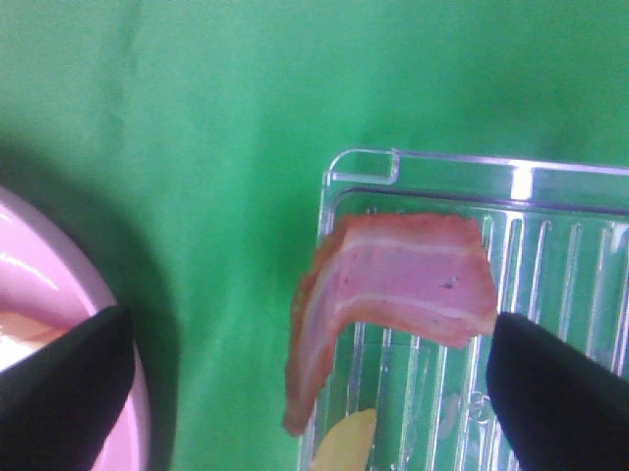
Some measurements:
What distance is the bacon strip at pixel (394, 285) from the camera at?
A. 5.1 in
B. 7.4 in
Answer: B
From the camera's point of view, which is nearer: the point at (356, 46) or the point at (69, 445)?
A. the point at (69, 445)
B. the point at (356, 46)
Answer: A
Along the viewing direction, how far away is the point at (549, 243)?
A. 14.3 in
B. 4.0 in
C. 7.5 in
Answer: C
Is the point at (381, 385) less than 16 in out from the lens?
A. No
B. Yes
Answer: B
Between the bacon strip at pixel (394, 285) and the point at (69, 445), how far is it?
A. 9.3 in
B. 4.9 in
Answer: B
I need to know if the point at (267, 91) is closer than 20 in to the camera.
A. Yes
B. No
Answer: A
